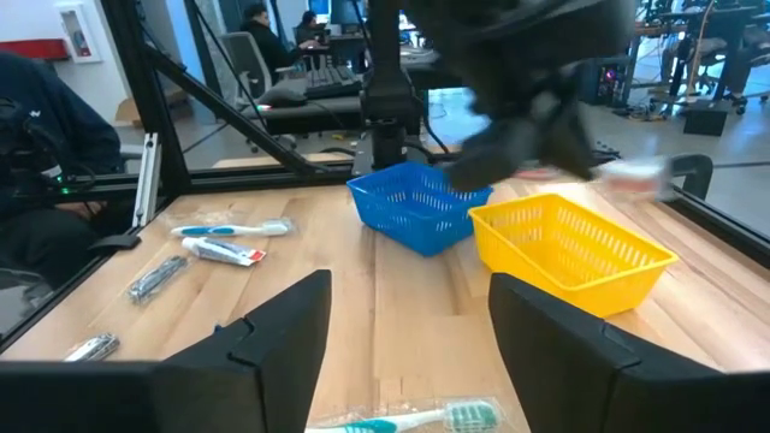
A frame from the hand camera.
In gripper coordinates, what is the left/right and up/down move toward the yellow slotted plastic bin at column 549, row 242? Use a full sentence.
The sideways and vertical offset from the gripper's axis to the yellow slotted plastic bin at column 549, row 242 is 17.6 cm right and 12.2 cm down.
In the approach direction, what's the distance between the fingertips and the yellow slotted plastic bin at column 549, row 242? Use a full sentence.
For the fingertips to be even with the yellow slotted plastic bin, the arm must advance 30.4 cm.
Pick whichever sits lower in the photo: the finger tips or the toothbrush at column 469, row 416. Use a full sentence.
The toothbrush at column 469, row 416 is lower in the photo.
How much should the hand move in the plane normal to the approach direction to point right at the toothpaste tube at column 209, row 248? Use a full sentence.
The alignment correction needed for the toothpaste tube at column 209, row 248 in the tool frame is 21.4 cm left and 13.9 cm down.
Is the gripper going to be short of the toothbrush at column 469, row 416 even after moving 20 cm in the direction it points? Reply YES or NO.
NO
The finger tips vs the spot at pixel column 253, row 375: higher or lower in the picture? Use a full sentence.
The finger tips are higher in the picture.
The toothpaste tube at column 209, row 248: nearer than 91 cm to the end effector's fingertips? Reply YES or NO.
YES
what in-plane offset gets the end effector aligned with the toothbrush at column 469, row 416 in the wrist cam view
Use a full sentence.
The gripper is lined up with the toothbrush at column 469, row 416 once it moves 4.6 cm right and 15.0 cm down.
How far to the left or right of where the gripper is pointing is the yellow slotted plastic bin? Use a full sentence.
Centering the tool tip on the yellow slotted plastic bin calls for a sideways translation of 17.6 cm right.
